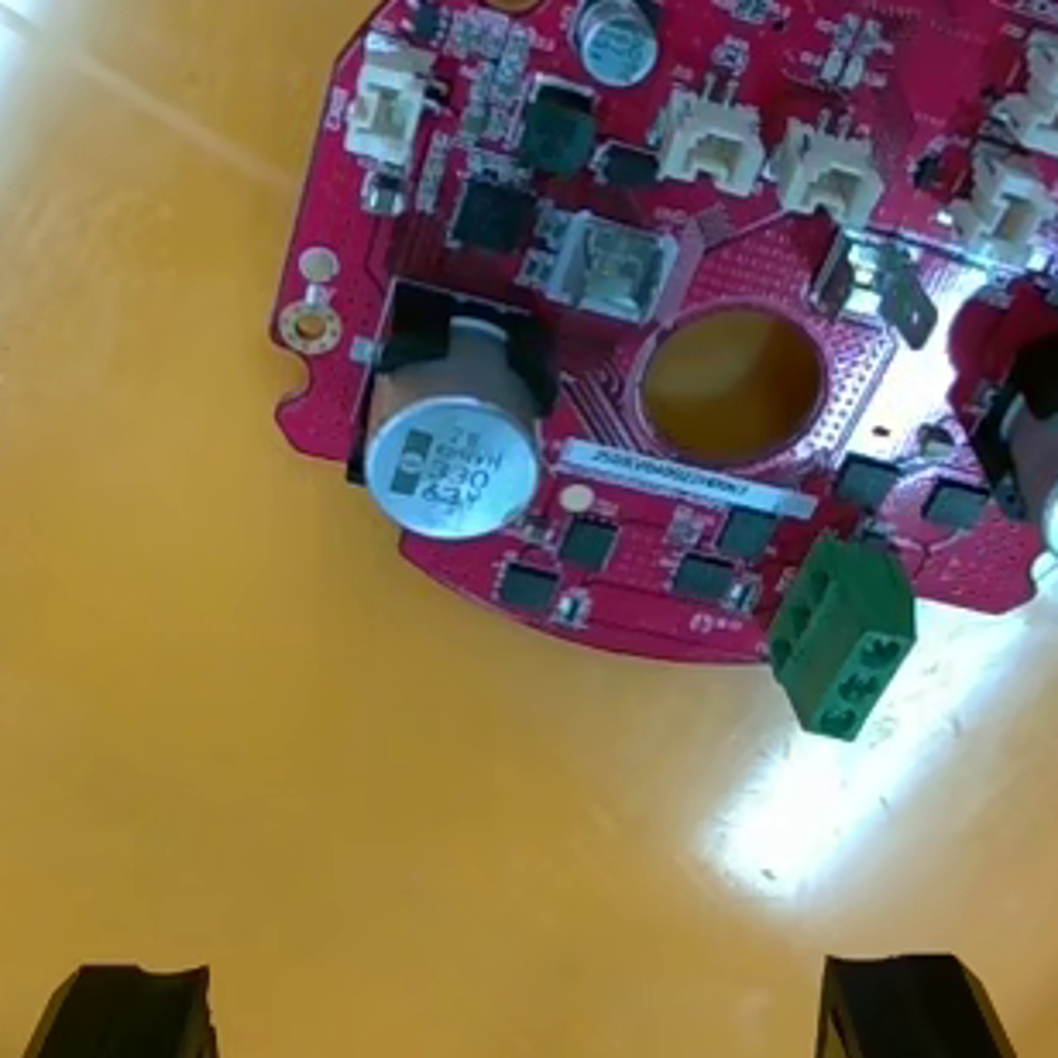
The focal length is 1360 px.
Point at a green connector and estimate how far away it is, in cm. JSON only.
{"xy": [839, 630], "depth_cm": 13.9}
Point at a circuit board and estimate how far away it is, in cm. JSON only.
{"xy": [929, 118], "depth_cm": 12.1}
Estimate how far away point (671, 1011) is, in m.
0.182
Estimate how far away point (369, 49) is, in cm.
11.5
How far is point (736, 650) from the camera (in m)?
0.154
